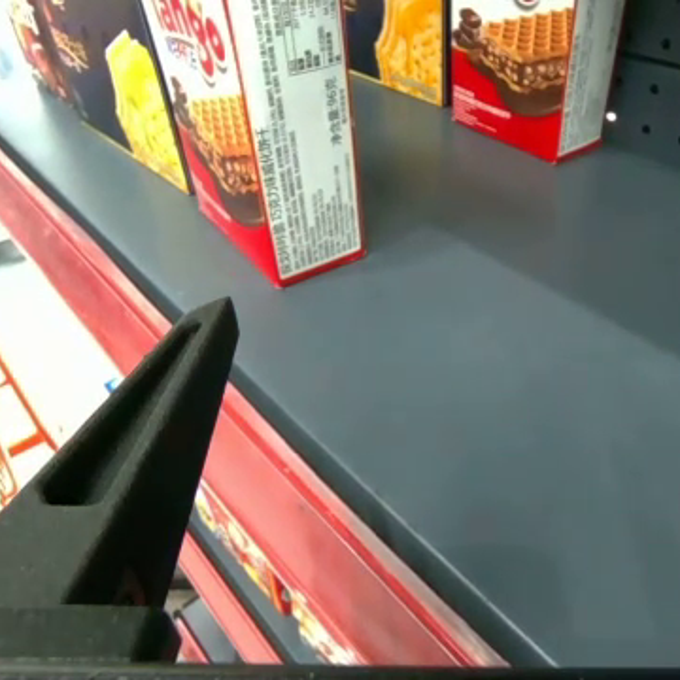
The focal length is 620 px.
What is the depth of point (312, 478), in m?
0.230
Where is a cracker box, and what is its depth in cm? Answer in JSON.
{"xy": [535, 46], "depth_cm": 38.5}
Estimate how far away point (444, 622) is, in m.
0.186
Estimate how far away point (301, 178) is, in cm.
27.8
